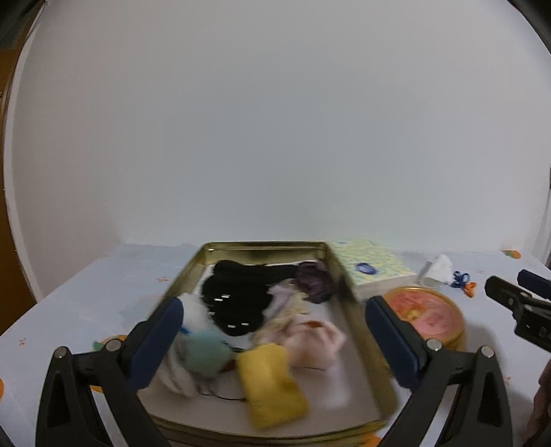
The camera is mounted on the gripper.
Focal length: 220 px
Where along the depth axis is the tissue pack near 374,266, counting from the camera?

25.0 cm

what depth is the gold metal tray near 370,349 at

15.6 cm

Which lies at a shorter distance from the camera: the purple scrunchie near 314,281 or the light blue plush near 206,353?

the light blue plush

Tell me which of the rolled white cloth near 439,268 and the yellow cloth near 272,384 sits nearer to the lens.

the yellow cloth

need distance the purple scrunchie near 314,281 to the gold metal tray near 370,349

10.3 cm

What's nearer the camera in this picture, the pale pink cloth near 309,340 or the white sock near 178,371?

the white sock

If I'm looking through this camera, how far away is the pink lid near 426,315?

15.5 cm

